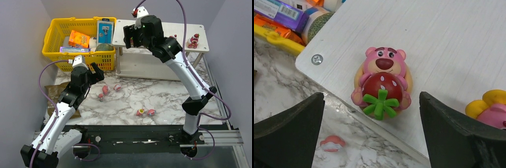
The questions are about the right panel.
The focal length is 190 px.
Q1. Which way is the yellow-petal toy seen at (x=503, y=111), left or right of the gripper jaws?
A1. right

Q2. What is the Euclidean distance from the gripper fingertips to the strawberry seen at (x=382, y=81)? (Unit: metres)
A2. 0.018

